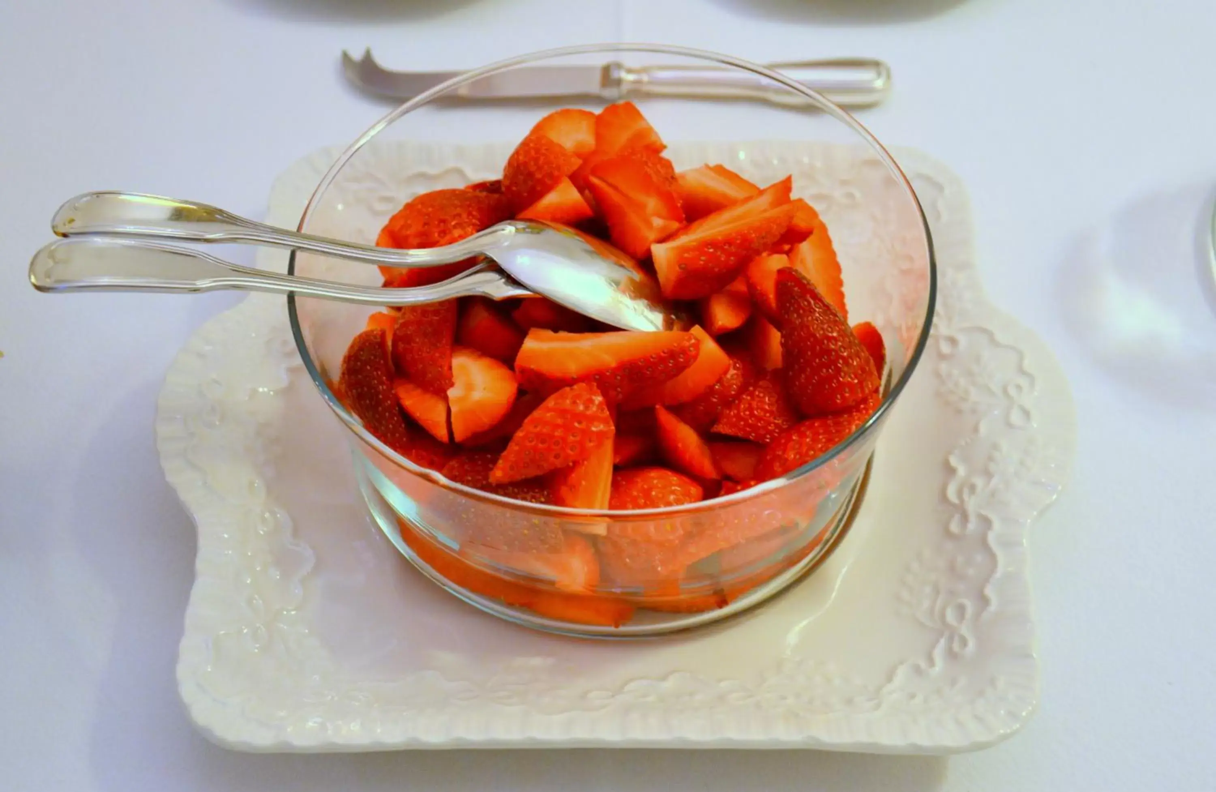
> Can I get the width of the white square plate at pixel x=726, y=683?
about 24 centimeters
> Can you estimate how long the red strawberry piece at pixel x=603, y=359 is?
about 5 centimeters
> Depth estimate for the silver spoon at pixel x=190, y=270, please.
about 44 centimeters
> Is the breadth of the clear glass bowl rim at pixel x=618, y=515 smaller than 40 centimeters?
yes
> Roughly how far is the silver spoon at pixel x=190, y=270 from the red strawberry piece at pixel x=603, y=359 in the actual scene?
about 12 centimeters
